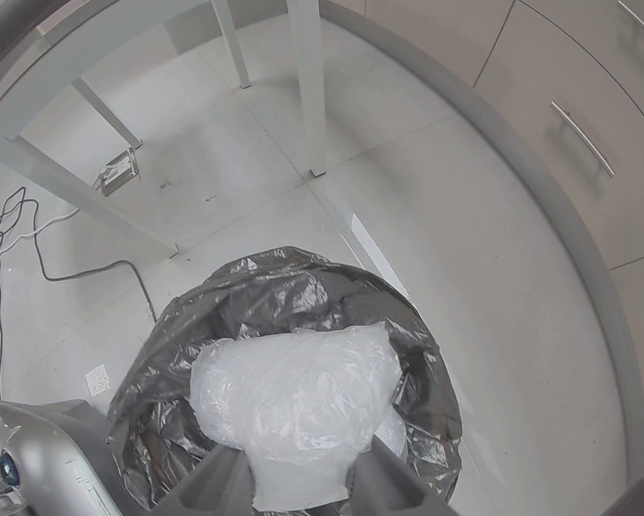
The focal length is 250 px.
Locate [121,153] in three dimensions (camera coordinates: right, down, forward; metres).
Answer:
(-0.542, -0.309, 0.542)

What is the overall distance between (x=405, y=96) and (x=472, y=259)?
0.439m

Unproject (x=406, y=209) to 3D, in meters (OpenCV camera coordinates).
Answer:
(0.162, -0.094, 0.472)

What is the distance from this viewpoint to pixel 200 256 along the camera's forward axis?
1.442ft

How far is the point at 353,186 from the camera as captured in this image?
19.22 inches

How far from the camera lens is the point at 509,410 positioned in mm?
350

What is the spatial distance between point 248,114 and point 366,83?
0.315 m

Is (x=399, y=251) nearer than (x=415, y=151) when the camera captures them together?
Yes

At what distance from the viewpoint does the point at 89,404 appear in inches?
13.36

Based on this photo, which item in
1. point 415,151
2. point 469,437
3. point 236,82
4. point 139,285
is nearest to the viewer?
point 469,437

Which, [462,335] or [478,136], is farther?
[478,136]

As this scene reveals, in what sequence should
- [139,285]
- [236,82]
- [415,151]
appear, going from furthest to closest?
[236,82] → [415,151] → [139,285]

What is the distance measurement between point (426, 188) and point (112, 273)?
686 millimetres

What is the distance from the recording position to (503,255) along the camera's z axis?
0.443 m

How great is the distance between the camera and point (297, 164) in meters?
0.507

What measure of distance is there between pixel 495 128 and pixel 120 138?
3.242 feet

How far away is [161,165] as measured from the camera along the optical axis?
52.1 centimetres

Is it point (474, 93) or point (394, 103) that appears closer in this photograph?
point (474, 93)

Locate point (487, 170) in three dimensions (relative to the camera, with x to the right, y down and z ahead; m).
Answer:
(0.375, -0.203, 0.506)

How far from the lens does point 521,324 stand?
40.0 centimetres

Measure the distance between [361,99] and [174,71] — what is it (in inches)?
25.16

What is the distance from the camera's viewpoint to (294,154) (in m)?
0.516

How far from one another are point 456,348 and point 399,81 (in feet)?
2.166
